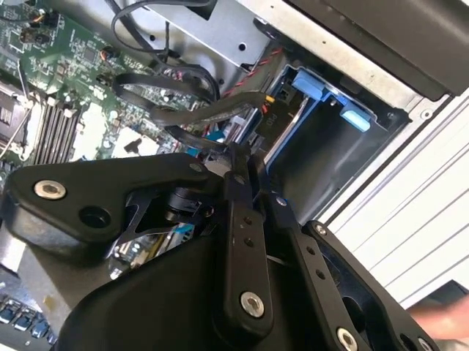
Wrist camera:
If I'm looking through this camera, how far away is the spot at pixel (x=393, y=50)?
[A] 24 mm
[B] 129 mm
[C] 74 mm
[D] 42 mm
[B]
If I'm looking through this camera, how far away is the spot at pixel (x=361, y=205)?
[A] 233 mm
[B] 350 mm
[B]
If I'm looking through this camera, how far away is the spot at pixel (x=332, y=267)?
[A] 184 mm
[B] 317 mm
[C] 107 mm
[C]
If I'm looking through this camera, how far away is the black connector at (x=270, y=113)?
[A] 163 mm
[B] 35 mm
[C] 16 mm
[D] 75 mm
[A]
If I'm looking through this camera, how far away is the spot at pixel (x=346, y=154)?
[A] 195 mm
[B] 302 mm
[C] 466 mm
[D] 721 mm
[A]
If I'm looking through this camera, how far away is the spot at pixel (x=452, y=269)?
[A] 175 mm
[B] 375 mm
[B]
